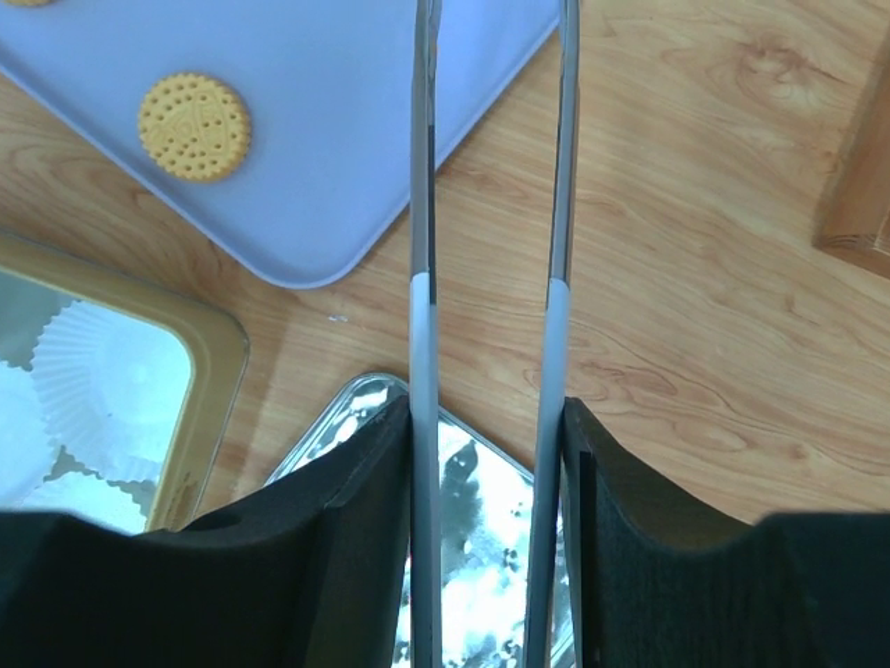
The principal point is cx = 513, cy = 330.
Input: Report x, y, z in cm for the cookie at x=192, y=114, relative to the camera, with axes x right, y down, z forward.
Output: [-14.6, -9.8, 27.0]
